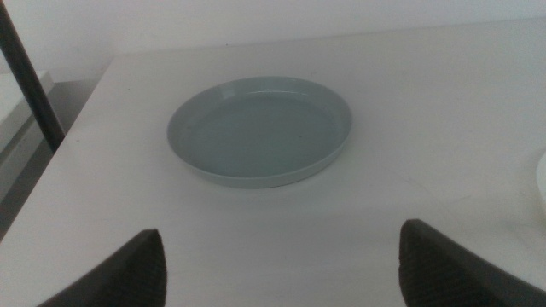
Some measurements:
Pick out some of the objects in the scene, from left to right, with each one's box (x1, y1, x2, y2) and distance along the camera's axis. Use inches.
- black metal pole: [0, 0, 65, 153]; 14.4 in
- gray round plate: [167, 77, 351, 188]; 16.0 in
- white round plate: [537, 154, 546, 213]; 12.8 in

